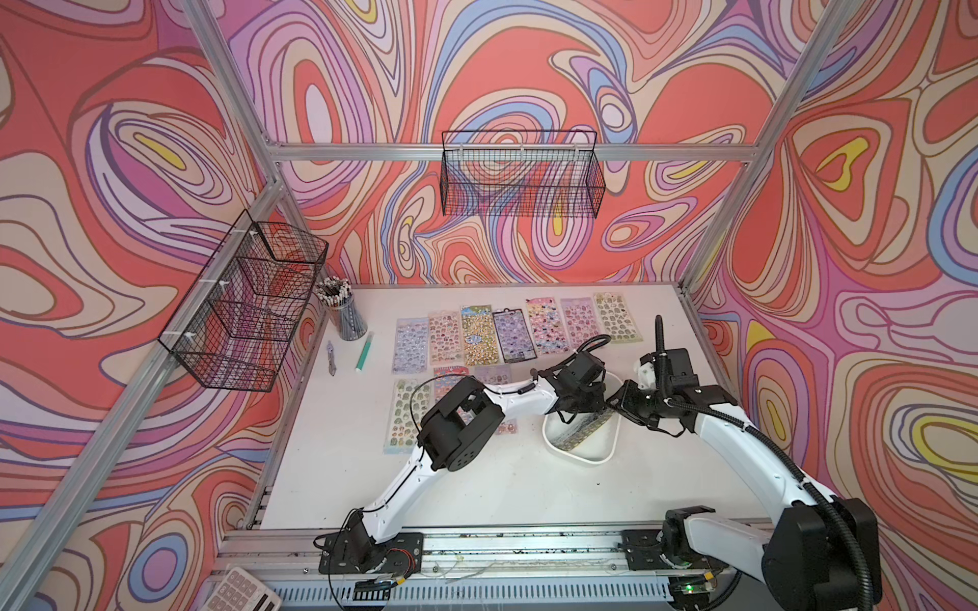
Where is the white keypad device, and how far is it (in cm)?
(236, 590), 69.3 cm
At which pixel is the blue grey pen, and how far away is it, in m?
(330, 349), 1.054 m
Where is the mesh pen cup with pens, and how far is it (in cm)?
(336, 295), 95.6 cm
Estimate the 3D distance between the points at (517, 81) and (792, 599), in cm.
98.0
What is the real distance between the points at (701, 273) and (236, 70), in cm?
132.2
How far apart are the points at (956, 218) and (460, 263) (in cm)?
101.8
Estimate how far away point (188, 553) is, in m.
0.679
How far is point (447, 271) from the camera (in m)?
1.220
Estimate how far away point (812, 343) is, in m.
0.774
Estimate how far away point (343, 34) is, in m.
0.753
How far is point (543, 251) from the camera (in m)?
1.172
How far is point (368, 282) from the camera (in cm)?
125.1
